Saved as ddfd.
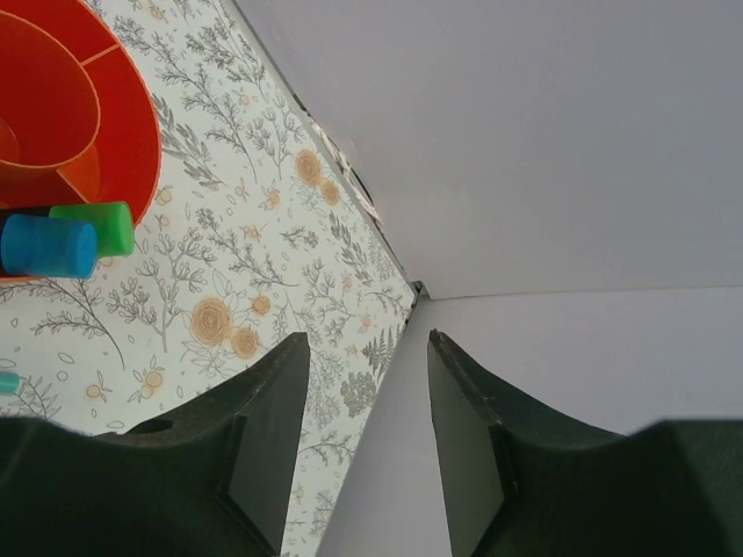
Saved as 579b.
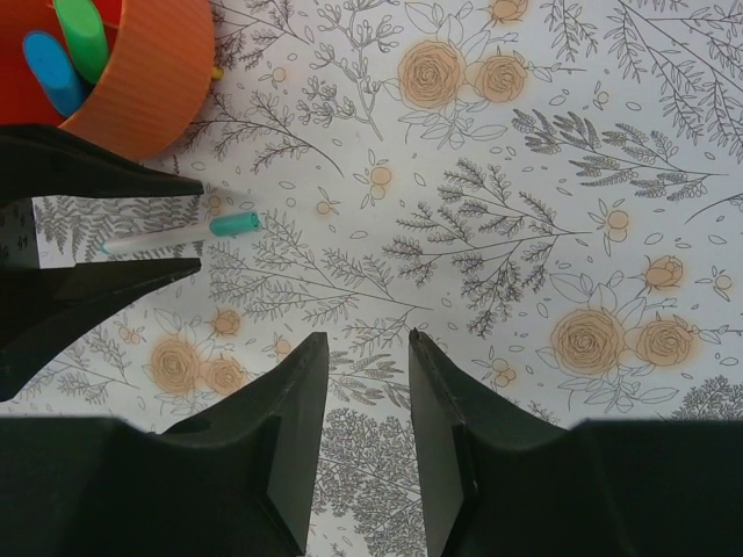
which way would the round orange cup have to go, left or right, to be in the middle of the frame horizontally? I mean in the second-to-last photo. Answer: right
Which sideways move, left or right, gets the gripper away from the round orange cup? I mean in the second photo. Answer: right
